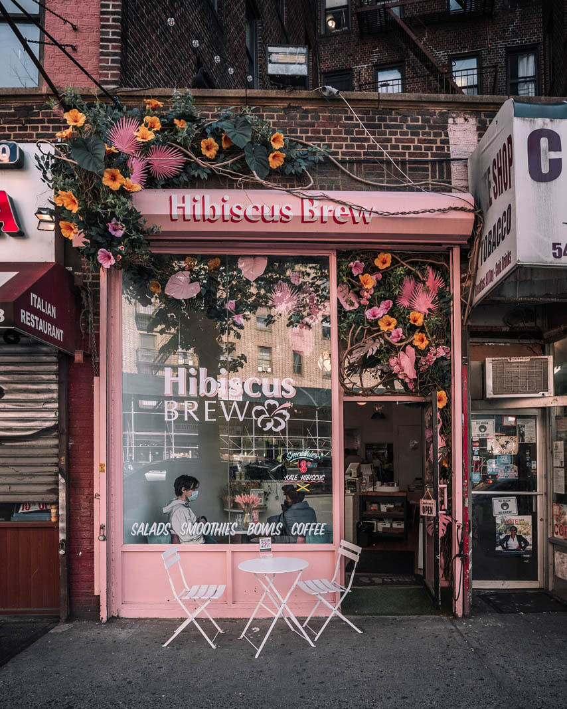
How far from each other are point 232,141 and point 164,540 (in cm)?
434

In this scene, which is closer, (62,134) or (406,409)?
(62,134)

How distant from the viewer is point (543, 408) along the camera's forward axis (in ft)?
24.5

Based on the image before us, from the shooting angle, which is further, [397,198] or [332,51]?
[332,51]

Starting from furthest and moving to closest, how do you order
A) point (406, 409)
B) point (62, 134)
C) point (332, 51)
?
point (332, 51), point (406, 409), point (62, 134)

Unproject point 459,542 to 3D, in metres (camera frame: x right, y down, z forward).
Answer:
(1.89, 2.03, 6.41)

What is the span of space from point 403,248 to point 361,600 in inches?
158

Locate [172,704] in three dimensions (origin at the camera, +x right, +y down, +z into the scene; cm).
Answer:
(-82, 260, 443)

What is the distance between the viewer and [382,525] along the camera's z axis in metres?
9.29

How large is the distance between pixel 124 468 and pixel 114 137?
3.45 m

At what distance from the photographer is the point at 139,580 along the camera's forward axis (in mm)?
6379

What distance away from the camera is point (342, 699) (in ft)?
14.7

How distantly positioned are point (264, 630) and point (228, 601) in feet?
1.91

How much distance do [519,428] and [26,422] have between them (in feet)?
19.3

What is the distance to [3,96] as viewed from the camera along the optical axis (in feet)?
21.7

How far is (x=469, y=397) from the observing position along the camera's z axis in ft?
22.0

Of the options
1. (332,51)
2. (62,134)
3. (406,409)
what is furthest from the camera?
(332,51)

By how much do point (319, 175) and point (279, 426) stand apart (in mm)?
2823

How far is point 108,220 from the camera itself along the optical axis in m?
5.85

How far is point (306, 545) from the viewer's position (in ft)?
21.0

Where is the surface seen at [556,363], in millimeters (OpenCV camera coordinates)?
(3330, 114, 7262)

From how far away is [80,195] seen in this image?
5855 millimetres

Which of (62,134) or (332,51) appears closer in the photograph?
(62,134)
